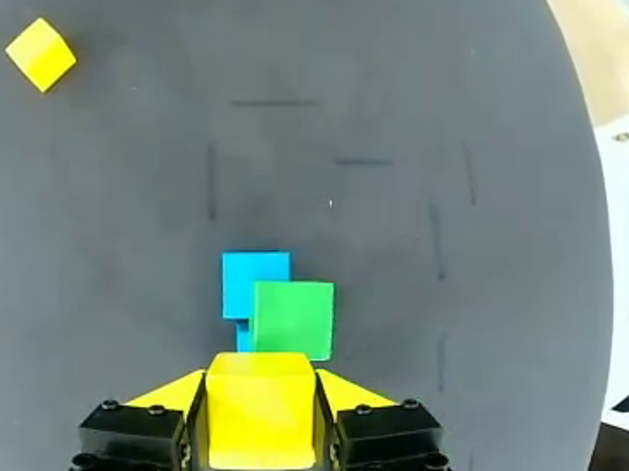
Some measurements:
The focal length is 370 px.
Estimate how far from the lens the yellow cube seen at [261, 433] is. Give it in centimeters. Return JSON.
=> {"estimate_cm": 9.5}
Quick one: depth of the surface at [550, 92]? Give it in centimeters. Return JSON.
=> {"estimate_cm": 25.1}
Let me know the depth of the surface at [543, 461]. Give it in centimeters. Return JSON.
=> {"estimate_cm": 21.8}
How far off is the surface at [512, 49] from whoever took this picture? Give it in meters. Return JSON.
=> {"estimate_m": 0.247}
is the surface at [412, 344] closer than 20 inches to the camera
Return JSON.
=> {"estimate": true}
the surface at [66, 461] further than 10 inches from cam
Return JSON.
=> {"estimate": false}
